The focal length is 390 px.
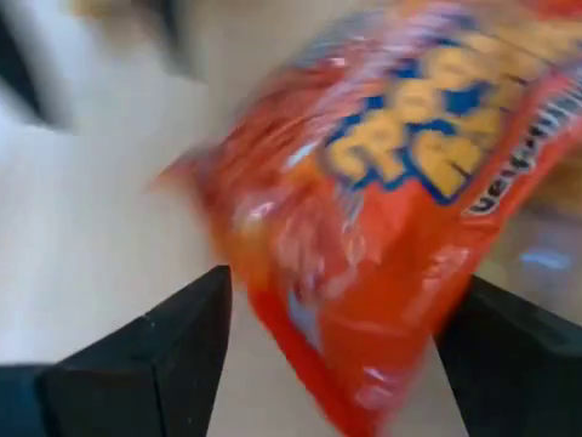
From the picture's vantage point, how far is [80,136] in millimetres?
181

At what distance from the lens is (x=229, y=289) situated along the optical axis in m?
0.103

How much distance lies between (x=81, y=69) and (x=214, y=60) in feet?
0.233

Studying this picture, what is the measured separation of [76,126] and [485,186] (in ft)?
0.580

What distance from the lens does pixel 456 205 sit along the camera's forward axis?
0.291 ft

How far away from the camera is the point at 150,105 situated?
18.1 cm

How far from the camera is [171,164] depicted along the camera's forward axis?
166 mm

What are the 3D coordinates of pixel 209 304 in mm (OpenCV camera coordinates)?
(-17, 18, 82)

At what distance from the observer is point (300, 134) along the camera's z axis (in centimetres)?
10.5

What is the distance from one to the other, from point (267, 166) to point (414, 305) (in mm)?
50

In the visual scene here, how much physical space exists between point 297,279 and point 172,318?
32mm

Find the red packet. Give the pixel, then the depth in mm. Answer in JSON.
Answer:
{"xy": [383, 181], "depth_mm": 93}

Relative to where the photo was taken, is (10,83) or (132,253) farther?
(132,253)

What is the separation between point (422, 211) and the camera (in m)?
0.089

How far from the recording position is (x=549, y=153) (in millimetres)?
93

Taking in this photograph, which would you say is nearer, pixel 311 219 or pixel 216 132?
pixel 311 219

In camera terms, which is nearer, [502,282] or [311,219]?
[311,219]

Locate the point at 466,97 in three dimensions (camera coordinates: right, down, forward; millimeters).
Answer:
(44, -30, 100)
